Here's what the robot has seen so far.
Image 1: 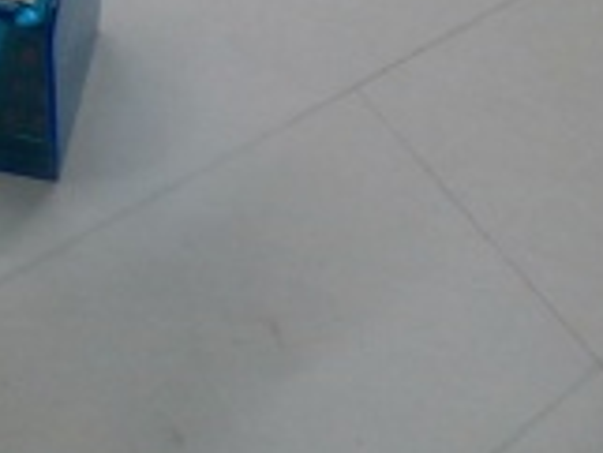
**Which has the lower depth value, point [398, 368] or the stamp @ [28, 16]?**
stamp @ [28, 16]

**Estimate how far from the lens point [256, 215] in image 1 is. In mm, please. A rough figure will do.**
197

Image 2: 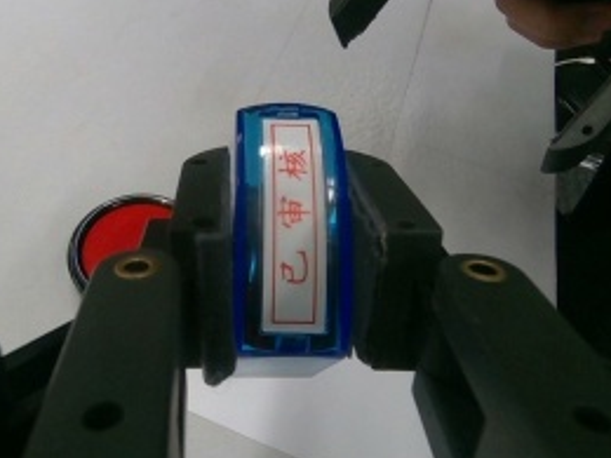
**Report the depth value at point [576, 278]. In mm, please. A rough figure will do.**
328

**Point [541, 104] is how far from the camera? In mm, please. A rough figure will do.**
392

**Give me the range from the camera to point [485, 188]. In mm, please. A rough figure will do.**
330

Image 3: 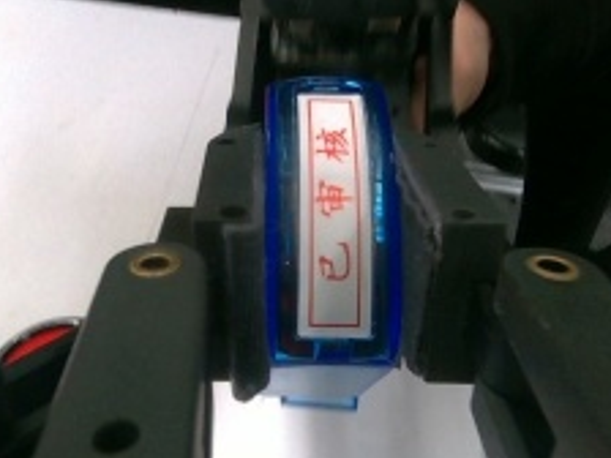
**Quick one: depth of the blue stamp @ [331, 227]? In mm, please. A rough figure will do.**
100

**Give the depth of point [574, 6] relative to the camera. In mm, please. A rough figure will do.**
301

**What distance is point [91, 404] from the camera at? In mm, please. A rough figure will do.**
56

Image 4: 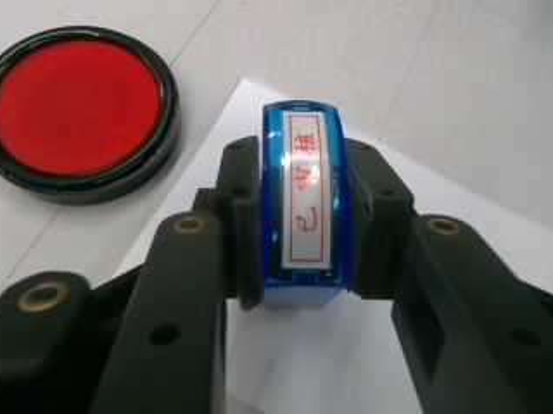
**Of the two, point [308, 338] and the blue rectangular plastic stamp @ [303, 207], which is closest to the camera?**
blue rectangular plastic stamp @ [303, 207]

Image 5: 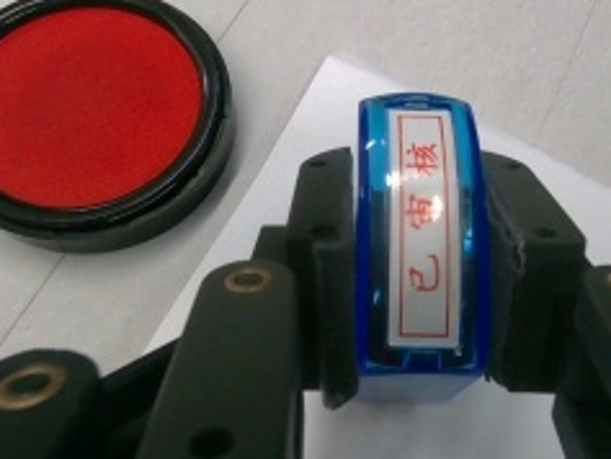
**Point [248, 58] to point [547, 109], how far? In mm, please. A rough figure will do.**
85

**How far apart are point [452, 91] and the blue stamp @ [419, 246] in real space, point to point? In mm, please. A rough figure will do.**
80

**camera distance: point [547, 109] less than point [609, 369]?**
no

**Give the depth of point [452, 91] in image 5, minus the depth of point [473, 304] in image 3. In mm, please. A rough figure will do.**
66

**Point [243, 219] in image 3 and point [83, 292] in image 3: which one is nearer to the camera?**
point [243, 219] in image 3

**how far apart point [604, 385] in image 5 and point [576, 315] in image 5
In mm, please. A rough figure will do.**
12

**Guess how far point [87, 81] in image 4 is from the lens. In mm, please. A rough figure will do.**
134

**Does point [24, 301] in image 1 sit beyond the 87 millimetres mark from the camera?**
yes

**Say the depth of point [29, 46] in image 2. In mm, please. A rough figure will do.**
321

